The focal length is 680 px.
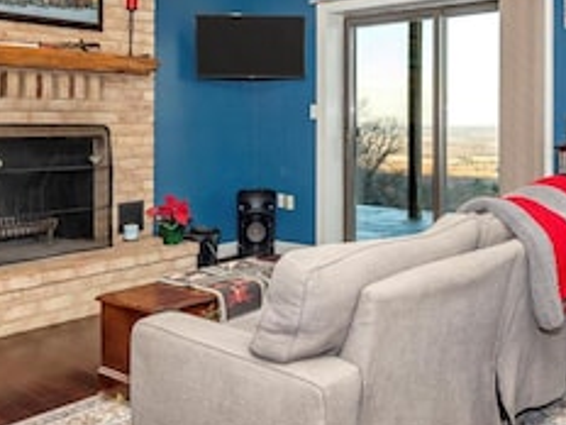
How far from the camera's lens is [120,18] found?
538 cm

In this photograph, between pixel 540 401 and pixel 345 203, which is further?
pixel 345 203

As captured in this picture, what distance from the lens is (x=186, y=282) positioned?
3.42 m

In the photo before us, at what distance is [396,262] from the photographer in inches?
83.7

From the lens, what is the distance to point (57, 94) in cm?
506

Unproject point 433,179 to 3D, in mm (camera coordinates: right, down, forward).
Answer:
(1280, -293, 5691)

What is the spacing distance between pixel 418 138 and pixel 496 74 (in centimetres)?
92

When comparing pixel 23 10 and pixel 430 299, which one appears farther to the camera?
pixel 23 10

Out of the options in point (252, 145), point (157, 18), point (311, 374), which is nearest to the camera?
point (311, 374)

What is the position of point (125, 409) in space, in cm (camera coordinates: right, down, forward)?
(-69, 86, 323)

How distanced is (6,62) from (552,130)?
374cm

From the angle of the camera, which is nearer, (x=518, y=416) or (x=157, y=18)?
(x=518, y=416)

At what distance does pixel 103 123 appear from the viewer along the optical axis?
537cm

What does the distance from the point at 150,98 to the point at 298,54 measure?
137 centimetres

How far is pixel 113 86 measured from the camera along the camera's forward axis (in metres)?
5.39

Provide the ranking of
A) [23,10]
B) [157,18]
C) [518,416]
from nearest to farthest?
[518,416] → [23,10] → [157,18]

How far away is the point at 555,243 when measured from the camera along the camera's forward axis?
2668 millimetres

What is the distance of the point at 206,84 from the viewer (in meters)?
6.25

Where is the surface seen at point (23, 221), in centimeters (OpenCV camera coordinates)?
(-182, 3, 504)

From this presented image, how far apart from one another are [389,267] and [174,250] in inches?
133

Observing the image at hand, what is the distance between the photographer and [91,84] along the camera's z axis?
525 cm

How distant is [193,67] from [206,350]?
14.3ft

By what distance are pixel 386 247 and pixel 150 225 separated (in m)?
3.87
